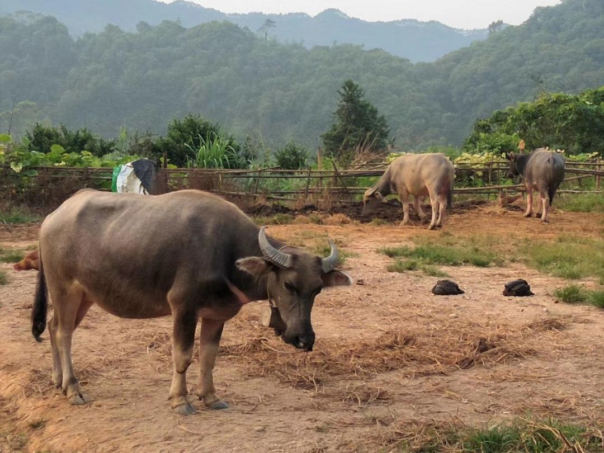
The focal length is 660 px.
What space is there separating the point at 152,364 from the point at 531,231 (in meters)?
9.36

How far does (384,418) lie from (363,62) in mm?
65815

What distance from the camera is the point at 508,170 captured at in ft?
61.0

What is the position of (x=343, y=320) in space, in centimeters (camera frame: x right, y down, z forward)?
(43, 96, 679)

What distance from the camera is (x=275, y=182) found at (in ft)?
59.1

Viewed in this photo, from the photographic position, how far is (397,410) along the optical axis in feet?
14.6

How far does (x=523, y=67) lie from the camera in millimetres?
56875

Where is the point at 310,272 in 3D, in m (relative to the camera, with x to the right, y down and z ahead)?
(0.06, 0.29, 4.21)

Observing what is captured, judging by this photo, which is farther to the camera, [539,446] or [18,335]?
[18,335]

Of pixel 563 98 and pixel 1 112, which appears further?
pixel 1 112

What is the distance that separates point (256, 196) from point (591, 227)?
7.72m

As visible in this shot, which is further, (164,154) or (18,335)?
(164,154)

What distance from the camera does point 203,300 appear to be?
4324 millimetres

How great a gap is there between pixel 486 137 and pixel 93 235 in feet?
71.3

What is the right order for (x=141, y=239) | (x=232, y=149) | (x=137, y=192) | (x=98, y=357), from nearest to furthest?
(x=141, y=239)
(x=98, y=357)
(x=137, y=192)
(x=232, y=149)

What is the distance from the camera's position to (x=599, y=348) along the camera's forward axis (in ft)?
18.5

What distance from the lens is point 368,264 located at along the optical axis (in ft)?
31.3

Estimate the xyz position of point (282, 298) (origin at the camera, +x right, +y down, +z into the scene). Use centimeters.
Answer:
(-12, 47, 425)

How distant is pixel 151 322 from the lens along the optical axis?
662 centimetres

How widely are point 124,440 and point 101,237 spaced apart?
139 cm

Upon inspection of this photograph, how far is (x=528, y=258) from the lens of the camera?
973 cm

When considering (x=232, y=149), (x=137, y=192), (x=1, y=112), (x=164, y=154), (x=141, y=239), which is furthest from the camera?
(x=1, y=112)

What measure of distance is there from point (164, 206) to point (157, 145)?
17.5m
